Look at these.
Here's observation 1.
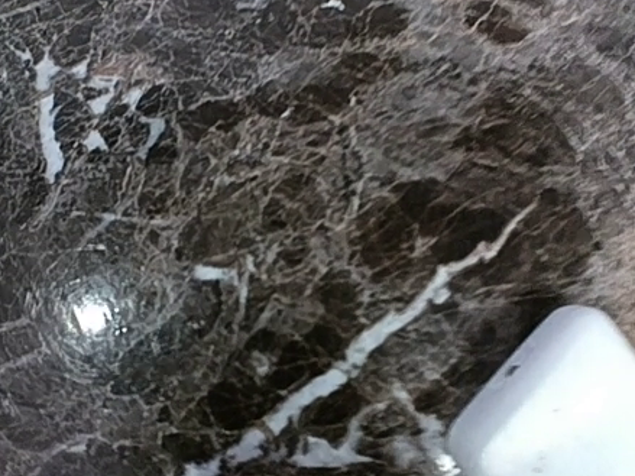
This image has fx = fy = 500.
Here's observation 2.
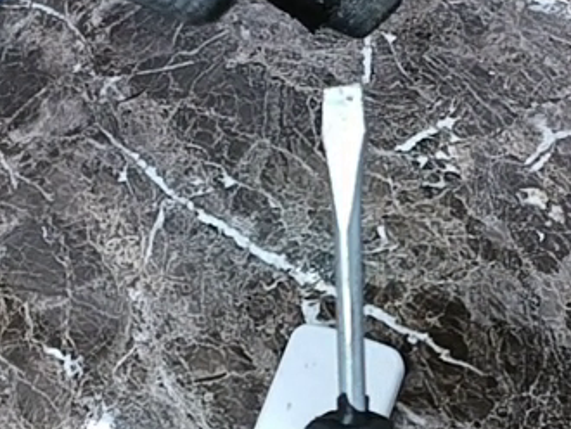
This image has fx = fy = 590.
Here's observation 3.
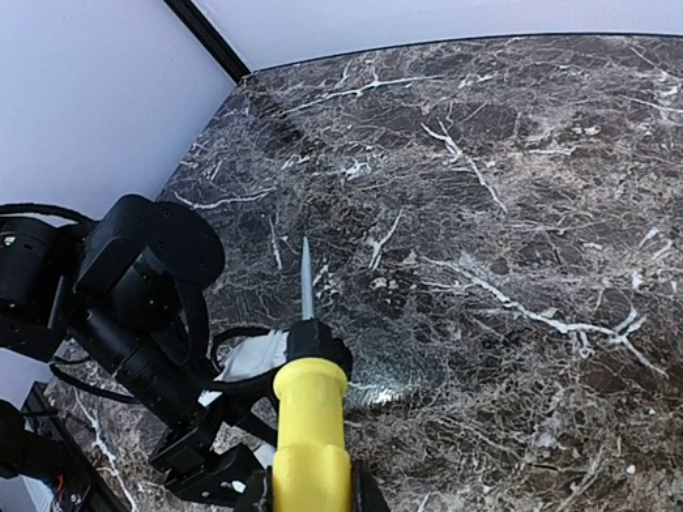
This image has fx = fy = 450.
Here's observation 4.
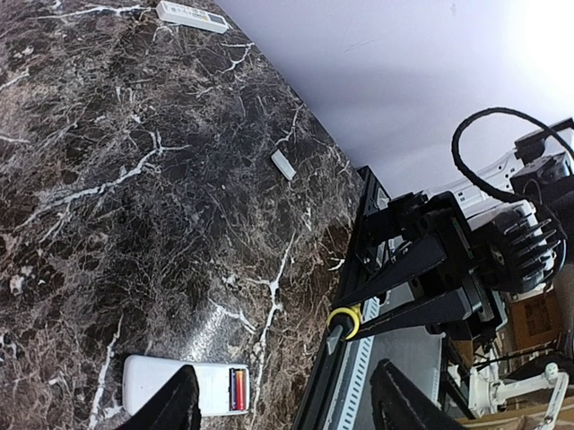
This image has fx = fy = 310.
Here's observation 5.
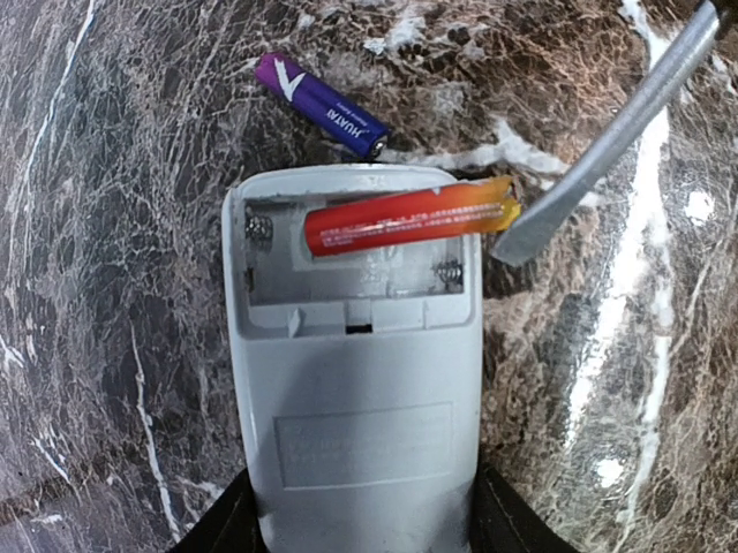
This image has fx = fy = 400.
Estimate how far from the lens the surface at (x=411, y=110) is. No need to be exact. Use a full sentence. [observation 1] The surface at (x=411, y=110) appears at a camera distance of 0.13 meters.
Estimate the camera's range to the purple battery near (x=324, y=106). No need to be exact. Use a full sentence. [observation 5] The camera sees the purple battery near (x=324, y=106) at a depth of 0.09 meters.
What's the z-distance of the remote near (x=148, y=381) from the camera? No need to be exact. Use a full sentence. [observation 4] The remote near (x=148, y=381) sits 0.21 meters from the camera.
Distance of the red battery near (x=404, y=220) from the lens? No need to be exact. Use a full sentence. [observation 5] The z-distance from the camera to the red battery near (x=404, y=220) is 0.08 meters.
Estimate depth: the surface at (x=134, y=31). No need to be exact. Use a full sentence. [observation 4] The surface at (x=134, y=31) appears at a camera distance of 0.36 meters.
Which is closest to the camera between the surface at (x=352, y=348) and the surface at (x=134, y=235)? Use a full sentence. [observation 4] Weighing the surface at (x=352, y=348) against the surface at (x=134, y=235) for camera distance, the nearer is the surface at (x=134, y=235).
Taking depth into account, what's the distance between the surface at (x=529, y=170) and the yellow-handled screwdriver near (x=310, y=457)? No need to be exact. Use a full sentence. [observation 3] As the crow flies, the surface at (x=529, y=170) to the yellow-handled screwdriver near (x=310, y=457) is 0.38 meters.
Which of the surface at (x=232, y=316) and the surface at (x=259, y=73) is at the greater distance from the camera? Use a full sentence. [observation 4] Comparing the surface at (x=259, y=73) and the surface at (x=232, y=316), the more distant object is the surface at (x=259, y=73).
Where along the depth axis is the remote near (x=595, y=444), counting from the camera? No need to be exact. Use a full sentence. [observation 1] The scene depth at the remote near (x=595, y=444) is 0.10 meters.
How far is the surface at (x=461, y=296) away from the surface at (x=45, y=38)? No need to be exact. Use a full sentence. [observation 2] The distance separating the surface at (x=461, y=296) and the surface at (x=45, y=38) is roughly 0.39 meters.
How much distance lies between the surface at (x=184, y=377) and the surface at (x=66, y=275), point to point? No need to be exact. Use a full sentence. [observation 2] The surface at (x=66, y=275) lies at a distance from the surface at (x=184, y=377) of about 0.10 meters.
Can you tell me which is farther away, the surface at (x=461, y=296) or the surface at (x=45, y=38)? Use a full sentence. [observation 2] Checking the surface at (x=461, y=296) against the surface at (x=45, y=38), the farther from the camera turns out to be the surface at (x=45, y=38).
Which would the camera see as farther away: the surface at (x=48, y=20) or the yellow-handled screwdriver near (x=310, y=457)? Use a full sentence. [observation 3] Comparing the yellow-handled screwdriver near (x=310, y=457) and the surface at (x=48, y=20), the more distant object is the surface at (x=48, y=20).
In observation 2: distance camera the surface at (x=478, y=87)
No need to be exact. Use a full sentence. The surface at (x=478, y=87) lies at roughly 0.33 meters from the camera.
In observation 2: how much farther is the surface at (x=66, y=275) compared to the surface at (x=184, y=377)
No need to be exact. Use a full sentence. How much farther the surface at (x=66, y=275) is than the surface at (x=184, y=377) from the camera: 0.05 meters.
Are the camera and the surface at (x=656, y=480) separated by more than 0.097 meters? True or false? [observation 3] True
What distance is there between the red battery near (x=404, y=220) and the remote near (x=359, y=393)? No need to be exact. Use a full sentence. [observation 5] The red battery near (x=404, y=220) and the remote near (x=359, y=393) are 0.04 meters apart.
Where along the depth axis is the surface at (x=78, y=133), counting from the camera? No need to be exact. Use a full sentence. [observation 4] The picture puts the surface at (x=78, y=133) at a depth of 0.26 meters.
